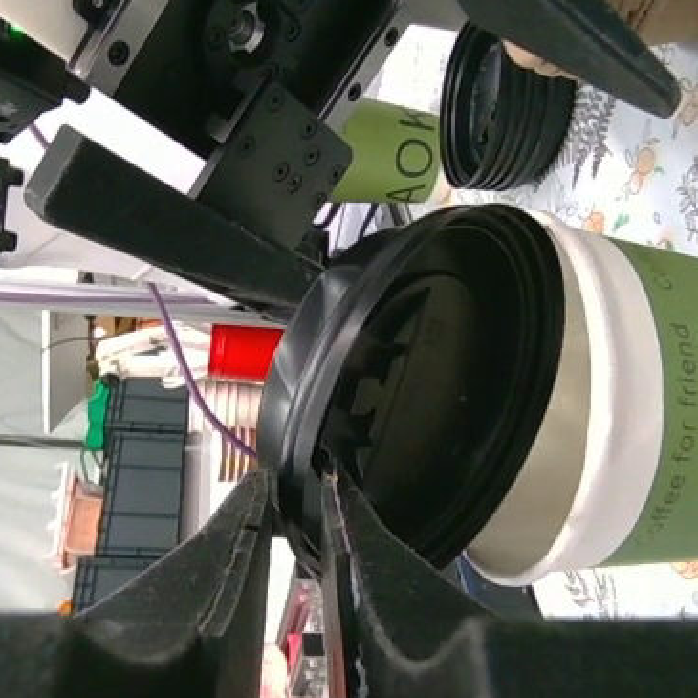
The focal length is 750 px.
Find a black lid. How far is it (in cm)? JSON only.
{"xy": [414, 364], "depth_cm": 15.7}
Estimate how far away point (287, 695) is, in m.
0.987
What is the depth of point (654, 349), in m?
0.148
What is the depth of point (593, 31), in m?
0.181
